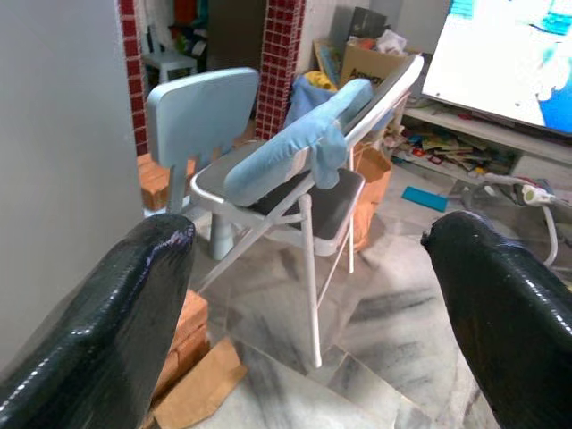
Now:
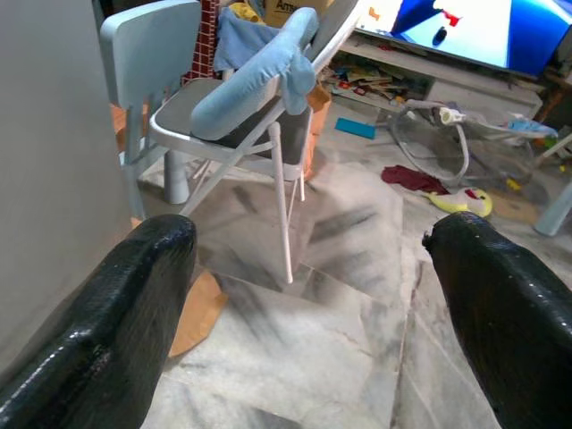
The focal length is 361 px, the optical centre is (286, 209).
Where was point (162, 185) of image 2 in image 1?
[208, 240]
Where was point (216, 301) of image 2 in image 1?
[232, 374]
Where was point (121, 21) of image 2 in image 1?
[170, 88]
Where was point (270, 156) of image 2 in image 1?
[300, 229]
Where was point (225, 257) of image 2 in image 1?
[254, 325]
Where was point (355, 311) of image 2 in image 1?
[389, 417]
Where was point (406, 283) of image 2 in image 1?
[460, 392]
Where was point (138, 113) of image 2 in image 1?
[181, 171]
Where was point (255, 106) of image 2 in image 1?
[282, 177]
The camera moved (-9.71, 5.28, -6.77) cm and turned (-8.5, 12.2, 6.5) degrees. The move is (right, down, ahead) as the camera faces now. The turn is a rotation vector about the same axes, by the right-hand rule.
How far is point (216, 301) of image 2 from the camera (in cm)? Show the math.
Same point in image 1: (232, 374)
Lens distortion: small
Without the rotation = (232, 374) rotated by (8.5, -12.2, -6.5) degrees = (172, 328)
Shift in x = 172 - 216 = -44 px
Pixels from centre = 172 - 286 = -114 px
Depth = (focal length × move right - pixels from centre × move ahead) / shift = (361 × (-9.71) - (-114) × (-6.77)) / (-44) = (-3505.31 - 771.78) / (-44) = -4277.09 / (-44) = 97.2 cm
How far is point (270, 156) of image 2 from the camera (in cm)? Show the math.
Same point in image 1: (300, 229)
Lens distortion: small
Without the rotation = (300, 229) rotated by (8.5, -12.2, -6.5) degrees = (222, 178)
Shift in x = 222 - 270 = -48 px
Pixels from centre = 222 - 286 = -64 px
Depth = (focal length × move right - pixels from centre × move ahead) / shift = (361 × (-9.71) - (-64) × (-6.77)) / (-48) = (-3505.31 - 433.28) / (-48) = -3938.59 / (-48) = 82.1 cm
